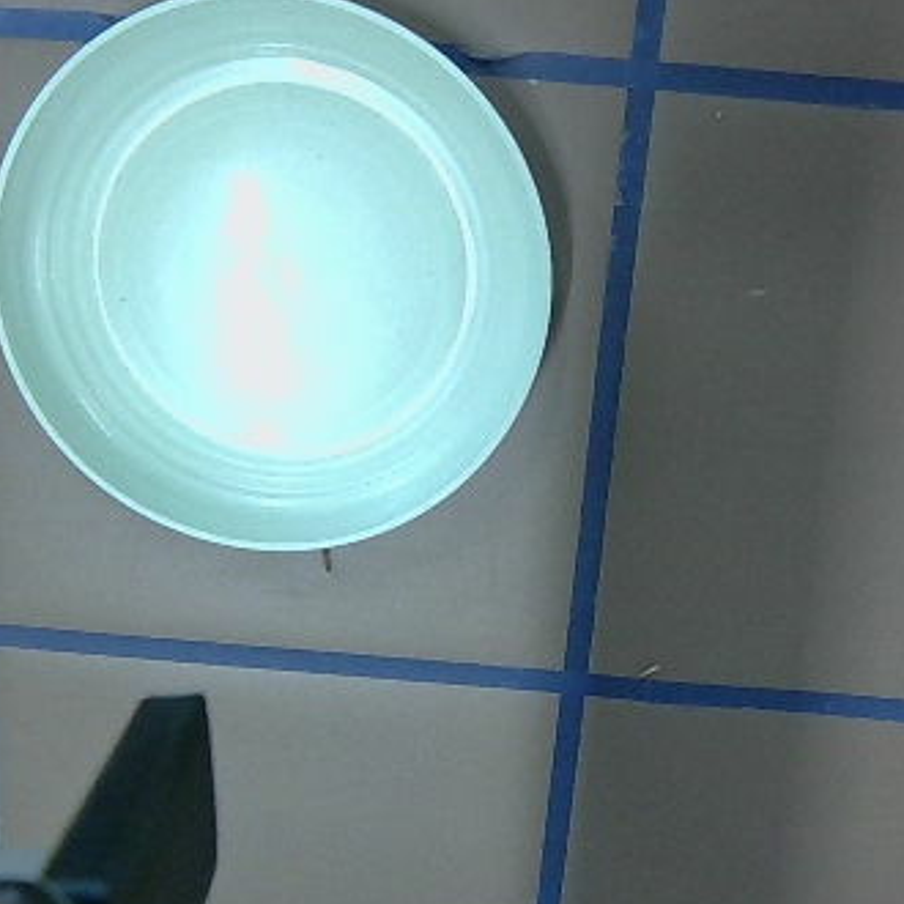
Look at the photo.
Q1. What's the left-right separation from the fingertips to the pale mint plate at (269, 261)?
A1. Left by 0.101m.

Q2. Moving forward 0.2m along where it's aimed, does the hand stay short of the pale mint plate? (yes/no)
A2. Yes.

